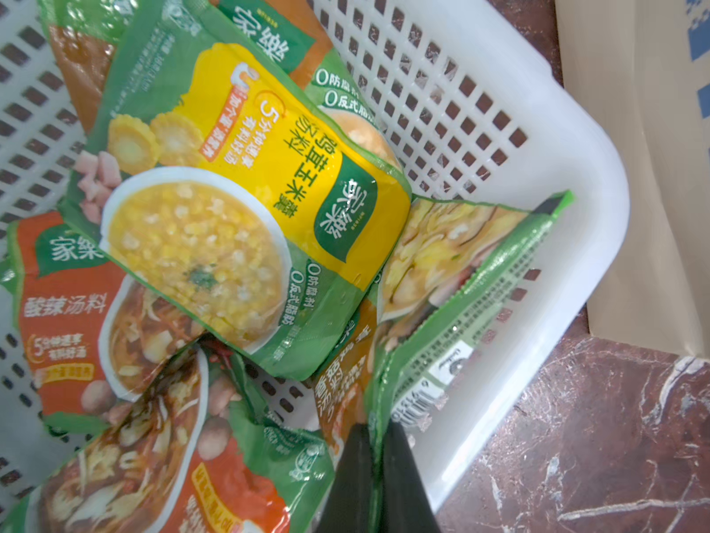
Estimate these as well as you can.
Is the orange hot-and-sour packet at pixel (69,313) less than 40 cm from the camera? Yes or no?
Yes
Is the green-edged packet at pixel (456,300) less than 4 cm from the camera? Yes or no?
No
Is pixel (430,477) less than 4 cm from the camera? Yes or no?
No
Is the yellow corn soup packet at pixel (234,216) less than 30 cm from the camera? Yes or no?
Yes
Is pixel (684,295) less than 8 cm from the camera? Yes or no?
No
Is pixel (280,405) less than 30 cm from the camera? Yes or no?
Yes
